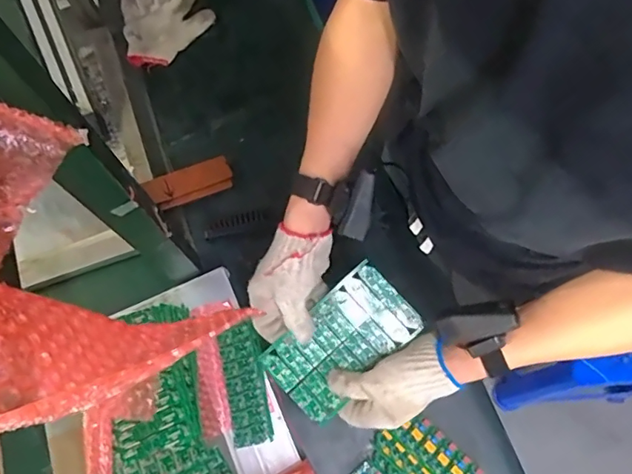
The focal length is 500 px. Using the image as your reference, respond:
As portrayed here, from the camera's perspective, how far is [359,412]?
0.529 m

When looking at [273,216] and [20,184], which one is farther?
[273,216]

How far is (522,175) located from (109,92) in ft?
2.261

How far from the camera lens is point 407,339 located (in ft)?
1.806

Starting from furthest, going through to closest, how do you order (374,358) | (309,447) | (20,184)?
1. (309,447)
2. (374,358)
3. (20,184)

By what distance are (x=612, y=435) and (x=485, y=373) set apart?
41.00 inches

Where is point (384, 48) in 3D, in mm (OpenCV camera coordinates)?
(65, -180, 478)

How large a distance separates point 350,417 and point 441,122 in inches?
12.48

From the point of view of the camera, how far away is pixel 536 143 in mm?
347

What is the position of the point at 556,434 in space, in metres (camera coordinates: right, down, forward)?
(0.613, 0.504, 1.274)

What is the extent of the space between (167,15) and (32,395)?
2.619 feet

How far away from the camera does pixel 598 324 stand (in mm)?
438

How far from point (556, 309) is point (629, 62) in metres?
0.266

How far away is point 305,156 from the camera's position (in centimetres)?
50.7

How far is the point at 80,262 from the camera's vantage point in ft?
2.292

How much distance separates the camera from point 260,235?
0.731 metres

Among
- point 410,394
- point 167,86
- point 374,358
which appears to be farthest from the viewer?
point 167,86

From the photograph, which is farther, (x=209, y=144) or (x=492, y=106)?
(x=209, y=144)

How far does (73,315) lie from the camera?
28.1cm

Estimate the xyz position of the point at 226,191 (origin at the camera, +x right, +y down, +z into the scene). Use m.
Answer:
(-0.134, -0.068, 0.747)

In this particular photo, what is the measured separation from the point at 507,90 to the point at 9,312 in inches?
12.48

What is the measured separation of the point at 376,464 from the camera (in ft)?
2.025

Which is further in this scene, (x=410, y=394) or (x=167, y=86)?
(x=167, y=86)
